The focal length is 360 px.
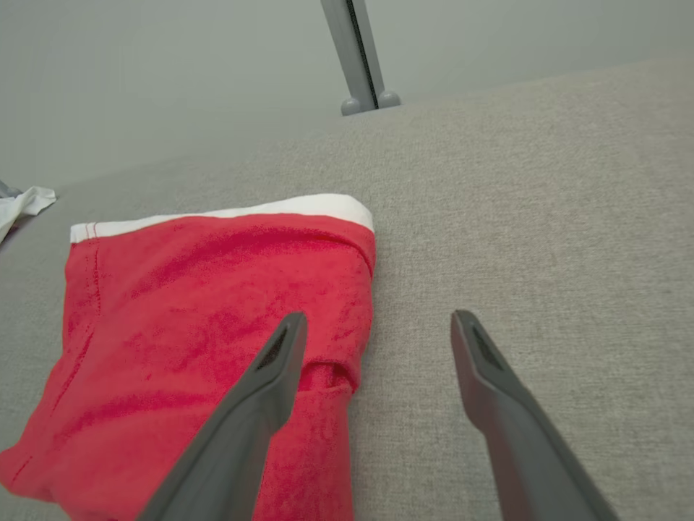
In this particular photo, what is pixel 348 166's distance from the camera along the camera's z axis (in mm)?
287

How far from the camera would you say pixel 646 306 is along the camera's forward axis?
14.4cm

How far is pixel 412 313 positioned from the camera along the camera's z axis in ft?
0.575

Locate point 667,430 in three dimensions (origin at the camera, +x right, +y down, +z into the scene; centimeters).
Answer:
(11.7, 6.2, 11.4)

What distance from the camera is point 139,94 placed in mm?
736

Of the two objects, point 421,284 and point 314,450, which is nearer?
point 314,450

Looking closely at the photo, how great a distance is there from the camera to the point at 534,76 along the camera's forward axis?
0.587 meters

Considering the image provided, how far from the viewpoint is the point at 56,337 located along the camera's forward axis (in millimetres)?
253

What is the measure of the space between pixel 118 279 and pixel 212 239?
0.059 metres

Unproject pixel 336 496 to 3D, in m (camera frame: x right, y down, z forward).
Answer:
(-0.004, 0.082, 0.118)

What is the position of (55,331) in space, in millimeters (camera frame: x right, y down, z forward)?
(-207, 50, 259)

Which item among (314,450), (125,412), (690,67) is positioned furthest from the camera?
(690,67)

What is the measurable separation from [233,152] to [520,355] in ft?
1.100

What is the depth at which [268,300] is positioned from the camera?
16.3cm

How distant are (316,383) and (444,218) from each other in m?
0.128

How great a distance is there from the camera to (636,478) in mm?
109

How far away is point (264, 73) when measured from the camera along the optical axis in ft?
2.188

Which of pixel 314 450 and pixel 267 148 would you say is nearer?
pixel 314 450

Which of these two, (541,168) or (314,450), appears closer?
(314,450)

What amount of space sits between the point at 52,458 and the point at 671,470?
9.28 inches

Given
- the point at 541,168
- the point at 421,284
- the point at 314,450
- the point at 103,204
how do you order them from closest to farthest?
the point at 314,450, the point at 421,284, the point at 541,168, the point at 103,204

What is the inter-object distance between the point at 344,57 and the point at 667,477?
0.679m

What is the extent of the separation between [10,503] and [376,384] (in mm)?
209
